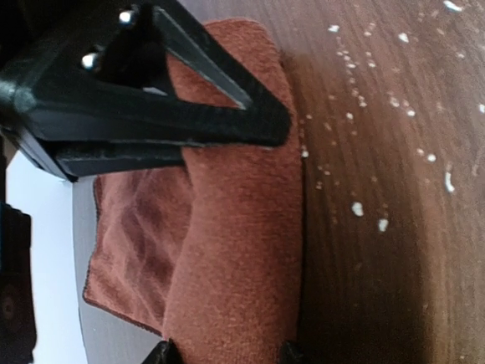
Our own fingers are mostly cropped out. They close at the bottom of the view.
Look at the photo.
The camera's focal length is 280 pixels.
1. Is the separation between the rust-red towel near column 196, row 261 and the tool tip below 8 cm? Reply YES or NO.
YES.
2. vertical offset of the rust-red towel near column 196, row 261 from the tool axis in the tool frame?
Up 3.5 cm.
